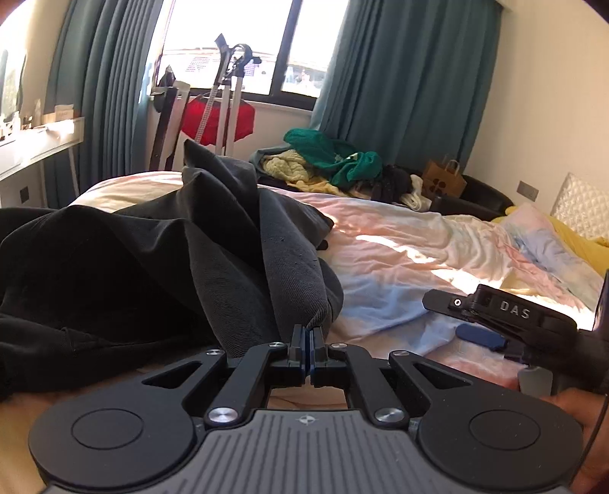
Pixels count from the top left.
Guess how far the point at x=388, y=113 is from the lens. [m] Leave out the unit. Answer: 1.67
i need the depth for the point at x=152, y=114
[m] Leave out the unit. Answer: 1.43
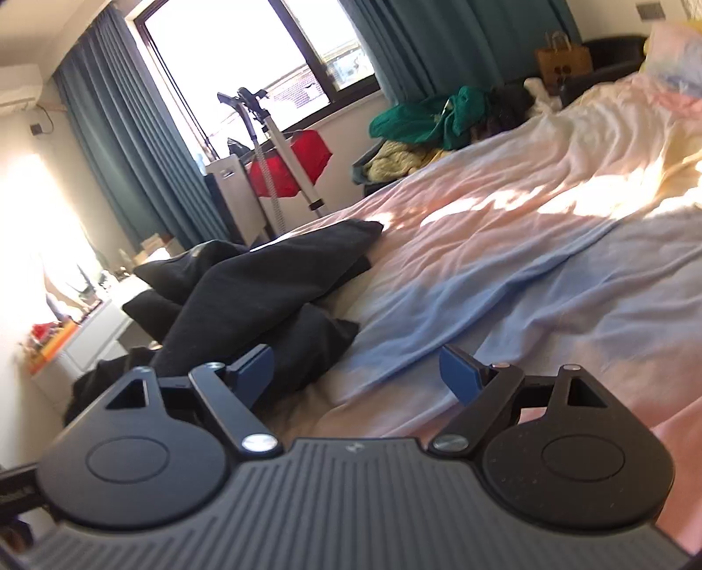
Guess how far the point at x=398, y=87 is from the lens. [m] Leave out the unit. Answer: 1.48
i need the depth for the point at x=422, y=156
[m] Leave out the unit. Answer: 1.45
